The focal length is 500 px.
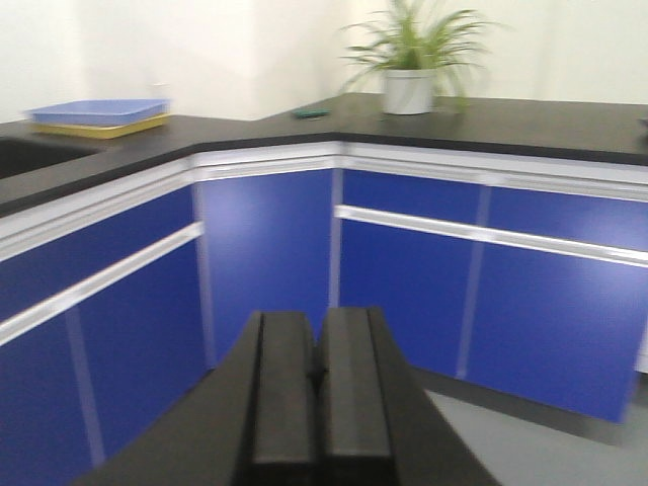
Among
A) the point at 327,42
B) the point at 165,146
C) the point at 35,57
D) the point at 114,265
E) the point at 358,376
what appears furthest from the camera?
the point at 327,42

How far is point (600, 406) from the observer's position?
1247 millimetres

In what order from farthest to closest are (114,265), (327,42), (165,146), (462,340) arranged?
(327,42) → (462,340) → (165,146) → (114,265)

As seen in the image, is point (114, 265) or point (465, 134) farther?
point (465, 134)

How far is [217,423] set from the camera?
2.98 inches

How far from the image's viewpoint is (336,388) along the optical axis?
0.086m

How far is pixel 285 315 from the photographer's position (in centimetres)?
11.0

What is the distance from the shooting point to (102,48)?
1657 mm

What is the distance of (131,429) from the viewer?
1160 mm

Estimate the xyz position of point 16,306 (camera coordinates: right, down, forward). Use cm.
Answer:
(-50.7, 14.4, 86.3)

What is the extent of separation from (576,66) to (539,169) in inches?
29.42

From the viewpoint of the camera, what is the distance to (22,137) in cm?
129.4

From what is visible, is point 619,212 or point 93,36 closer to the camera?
point 619,212

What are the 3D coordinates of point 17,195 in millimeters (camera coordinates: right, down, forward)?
(-497, -45, 847)

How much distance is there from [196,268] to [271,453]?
1303 mm

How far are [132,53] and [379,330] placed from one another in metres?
1.711

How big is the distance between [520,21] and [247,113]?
987mm

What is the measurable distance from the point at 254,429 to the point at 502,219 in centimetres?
123.2

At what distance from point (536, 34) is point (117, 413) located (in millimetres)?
1680

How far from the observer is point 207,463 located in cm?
6.6

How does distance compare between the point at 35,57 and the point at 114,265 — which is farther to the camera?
the point at 35,57

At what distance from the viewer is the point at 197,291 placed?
1.355 metres

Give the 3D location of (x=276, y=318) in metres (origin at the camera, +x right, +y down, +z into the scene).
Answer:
(-0.008, 0.021, 0.111)
